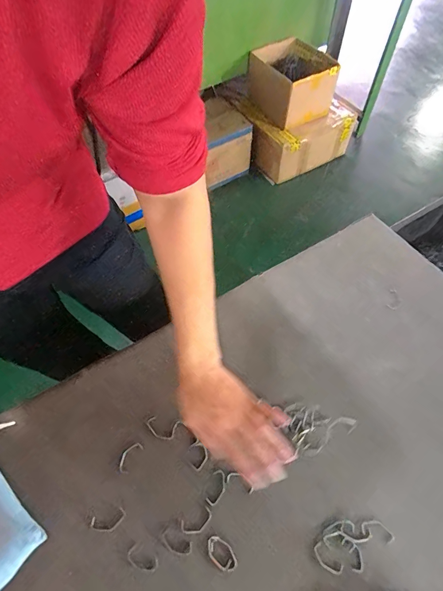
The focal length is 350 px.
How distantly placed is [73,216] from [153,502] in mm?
353

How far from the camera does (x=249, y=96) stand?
1560mm

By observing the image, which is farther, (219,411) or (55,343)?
(55,343)

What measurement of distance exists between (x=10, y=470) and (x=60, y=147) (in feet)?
1.269

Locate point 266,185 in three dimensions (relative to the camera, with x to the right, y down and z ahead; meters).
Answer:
(0.207, -0.506, 1.598)

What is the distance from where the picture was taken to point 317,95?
4.824 ft

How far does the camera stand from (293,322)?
0.532 metres

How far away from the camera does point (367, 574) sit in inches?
14.81

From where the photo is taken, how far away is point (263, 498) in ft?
1.359

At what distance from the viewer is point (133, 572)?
38.0 centimetres

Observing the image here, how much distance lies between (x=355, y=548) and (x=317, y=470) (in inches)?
3.30

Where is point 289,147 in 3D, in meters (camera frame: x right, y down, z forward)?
(0.284, -0.617, 1.447)

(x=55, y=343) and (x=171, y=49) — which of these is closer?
(x=171, y=49)

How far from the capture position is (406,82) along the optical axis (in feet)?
6.667

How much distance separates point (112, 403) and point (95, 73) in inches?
15.77

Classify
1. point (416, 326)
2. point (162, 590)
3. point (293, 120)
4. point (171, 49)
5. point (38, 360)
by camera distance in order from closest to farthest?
point (171, 49)
point (162, 590)
point (416, 326)
point (38, 360)
point (293, 120)

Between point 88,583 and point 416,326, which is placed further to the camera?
point 416,326

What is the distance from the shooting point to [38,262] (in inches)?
16.46

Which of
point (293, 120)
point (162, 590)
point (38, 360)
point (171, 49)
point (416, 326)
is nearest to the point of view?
point (171, 49)

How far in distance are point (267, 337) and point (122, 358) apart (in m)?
0.215

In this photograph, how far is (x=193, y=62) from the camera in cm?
22.9

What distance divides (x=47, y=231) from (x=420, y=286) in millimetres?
550

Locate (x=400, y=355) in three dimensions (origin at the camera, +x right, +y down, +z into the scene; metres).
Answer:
(0.256, 0.087, 0.497)
